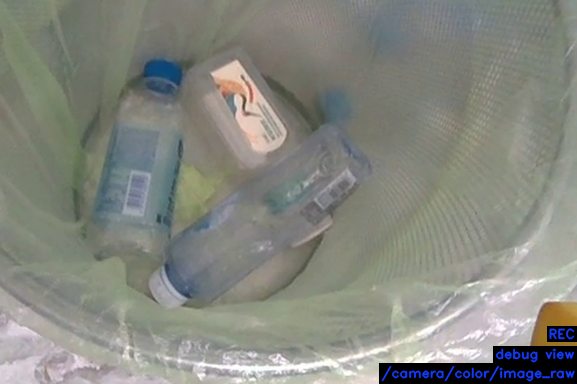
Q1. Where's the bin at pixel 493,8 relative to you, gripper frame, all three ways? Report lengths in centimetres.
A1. 11.0 centimetres to the right, 1.6 centimetres up and 18.4 centimetres forward in the gripper frame.

